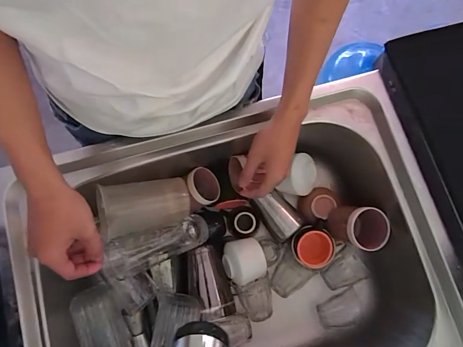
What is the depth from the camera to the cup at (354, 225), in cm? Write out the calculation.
Opposite edges: (327, 228), (390, 228)
Actual size across the view: about 11.0 cm
Apparent size = 390 - 327 = 63 px
Focal length: about 320 px
Distance from the camera = focal length * actual size / apparent size = 320 * 11.0 / 63 = 55.9 cm
